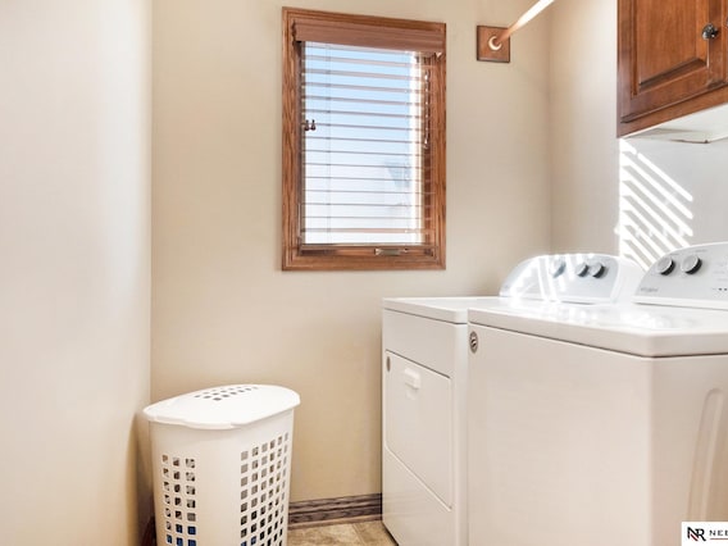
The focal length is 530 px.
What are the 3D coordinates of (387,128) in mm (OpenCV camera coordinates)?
(100, -608, 2226)

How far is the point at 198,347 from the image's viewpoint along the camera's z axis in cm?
203

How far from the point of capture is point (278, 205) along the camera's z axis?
6.90ft

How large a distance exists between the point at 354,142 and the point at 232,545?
153 cm

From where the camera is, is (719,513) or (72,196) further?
(72,196)

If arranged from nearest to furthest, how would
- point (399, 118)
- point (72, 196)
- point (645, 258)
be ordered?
point (72, 196), point (645, 258), point (399, 118)

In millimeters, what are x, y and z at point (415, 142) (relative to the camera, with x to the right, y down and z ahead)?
(223, -558, 2266)

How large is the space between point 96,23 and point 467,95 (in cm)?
154

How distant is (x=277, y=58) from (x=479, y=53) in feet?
2.87

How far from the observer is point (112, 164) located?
1.35 meters

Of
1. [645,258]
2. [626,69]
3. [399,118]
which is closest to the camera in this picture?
[626,69]

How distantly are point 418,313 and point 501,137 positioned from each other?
1.07 metres

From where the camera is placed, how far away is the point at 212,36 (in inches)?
80.1

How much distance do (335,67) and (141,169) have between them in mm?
882

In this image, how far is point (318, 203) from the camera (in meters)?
2.16

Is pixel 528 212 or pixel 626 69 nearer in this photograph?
pixel 626 69

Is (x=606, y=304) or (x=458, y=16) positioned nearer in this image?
(x=606, y=304)

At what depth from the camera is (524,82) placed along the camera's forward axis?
2.36 m

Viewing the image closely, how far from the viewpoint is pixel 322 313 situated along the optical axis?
2.15 meters

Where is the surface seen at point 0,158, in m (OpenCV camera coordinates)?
(-0.50, -0.16, 0.72)

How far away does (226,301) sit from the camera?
2.05 m

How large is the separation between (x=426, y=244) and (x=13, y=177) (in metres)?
1.69

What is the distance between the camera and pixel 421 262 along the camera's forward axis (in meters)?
2.24
